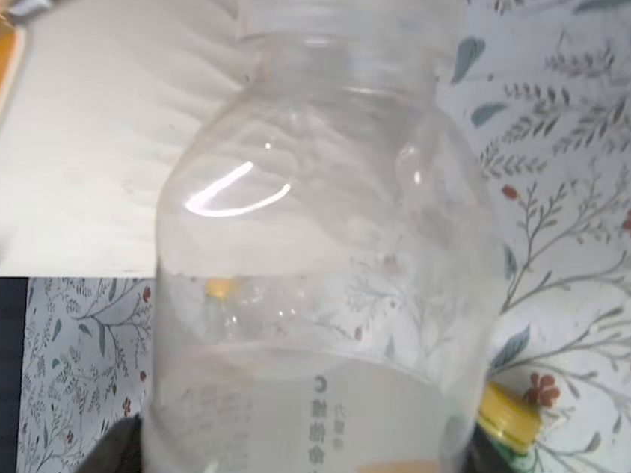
Question: What's the as-the-crow-flies distance from the point at <471, 4> to the point at <249, 279>? In cm, please. A rough figure will do.
Answer: 30 centimetres

Question: Estimate how far from the lens the point at <558, 286> is. In cm, please. A rough figure will do.
Answer: 27 centimetres

Question: The point at <590, 367> and the point at <164, 362>: which of them is farther from the lens?
Answer: The point at <590, 367>

Question: Roughly how far is the point at <558, 286> from the point at <590, 367> in the actual scene? In cm, please. A rough figure will do.
Answer: 4 centimetres

Question: From the camera's point of view, is the point at <471, 4> or the point at <249, 279> farther away?
Answer: The point at <471, 4>

